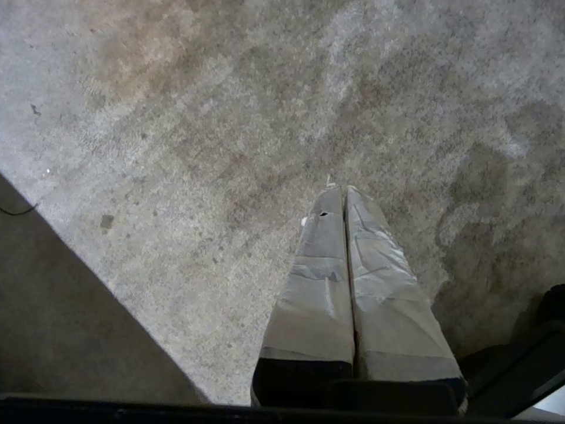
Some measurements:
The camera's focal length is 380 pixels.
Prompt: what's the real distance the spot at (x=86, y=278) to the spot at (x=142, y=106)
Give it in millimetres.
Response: 272 mm.

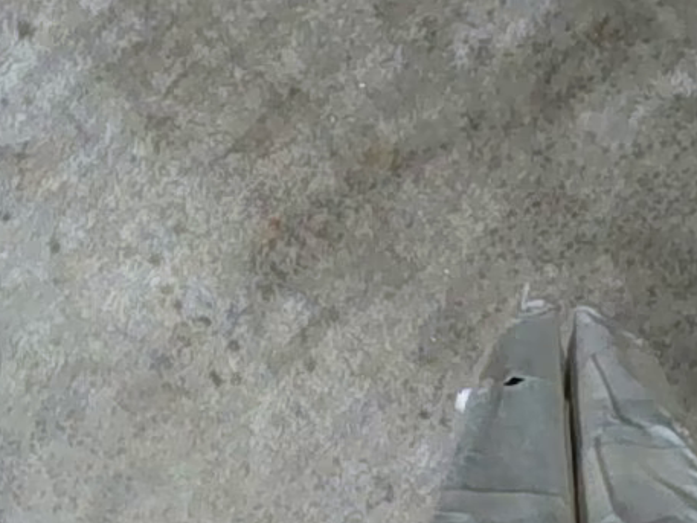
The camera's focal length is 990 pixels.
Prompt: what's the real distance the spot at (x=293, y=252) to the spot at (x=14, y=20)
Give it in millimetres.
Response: 189 mm.

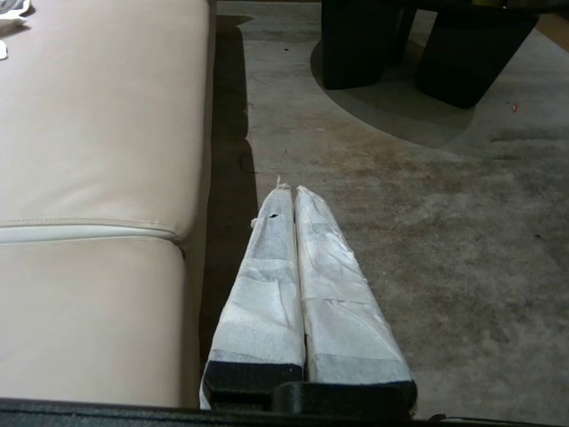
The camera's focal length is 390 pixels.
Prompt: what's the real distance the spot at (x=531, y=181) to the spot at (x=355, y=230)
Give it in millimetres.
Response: 608 mm.

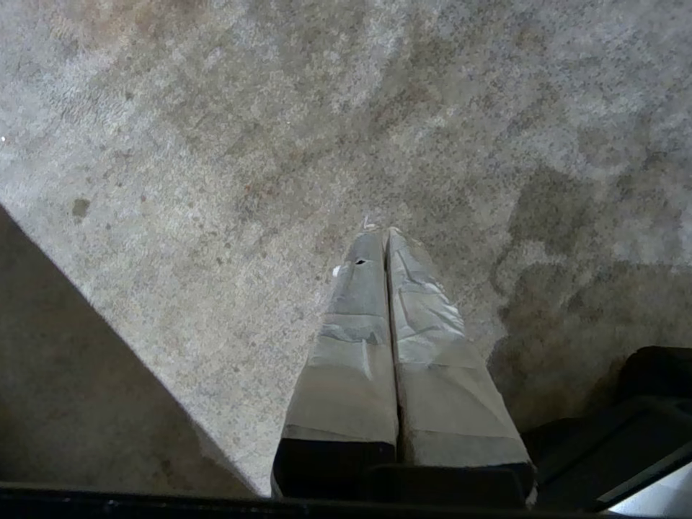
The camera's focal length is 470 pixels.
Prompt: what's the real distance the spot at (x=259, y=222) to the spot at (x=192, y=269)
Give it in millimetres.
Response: 98 mm.

